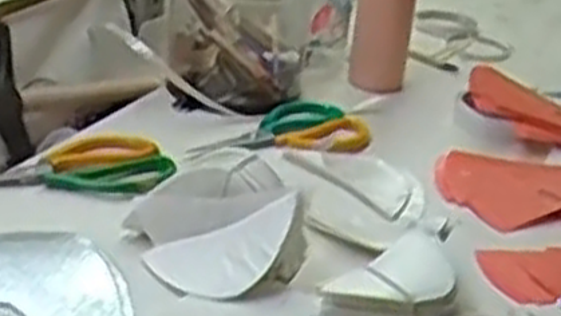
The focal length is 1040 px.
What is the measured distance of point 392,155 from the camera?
1125mm

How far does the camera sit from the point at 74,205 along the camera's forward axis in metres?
0.85

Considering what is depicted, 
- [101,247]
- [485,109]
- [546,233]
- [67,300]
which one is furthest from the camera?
[485,109]

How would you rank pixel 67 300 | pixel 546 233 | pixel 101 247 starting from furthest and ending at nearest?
pixel 546 233, pixel 101 247, pixel 67 300

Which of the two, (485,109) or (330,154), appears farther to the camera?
(485,109)

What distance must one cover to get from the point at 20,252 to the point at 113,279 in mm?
73

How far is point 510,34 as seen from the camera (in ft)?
4.63

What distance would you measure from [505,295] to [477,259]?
0.05 meters

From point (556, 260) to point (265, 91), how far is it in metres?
0.37

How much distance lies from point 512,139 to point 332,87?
0.783 feet

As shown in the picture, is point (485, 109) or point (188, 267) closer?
point (188, 267)

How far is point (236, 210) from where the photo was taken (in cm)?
78.9

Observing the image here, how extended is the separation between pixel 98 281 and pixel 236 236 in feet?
0.34

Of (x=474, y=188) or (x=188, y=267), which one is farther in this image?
(x=474, y=188)

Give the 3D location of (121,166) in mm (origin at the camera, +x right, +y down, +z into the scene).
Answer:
(-138, 8, 913)

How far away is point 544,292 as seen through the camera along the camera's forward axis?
81.0 cm

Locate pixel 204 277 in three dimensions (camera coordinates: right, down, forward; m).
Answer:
(-0.055, 0.087, 0.759)

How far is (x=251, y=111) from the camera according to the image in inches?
42.37

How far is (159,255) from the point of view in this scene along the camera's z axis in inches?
30.32

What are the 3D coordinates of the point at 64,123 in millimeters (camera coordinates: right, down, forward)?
(-207, -33, 1017)

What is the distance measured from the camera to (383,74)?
1153mm

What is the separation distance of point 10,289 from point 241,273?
0.526ft

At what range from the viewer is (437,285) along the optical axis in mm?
744
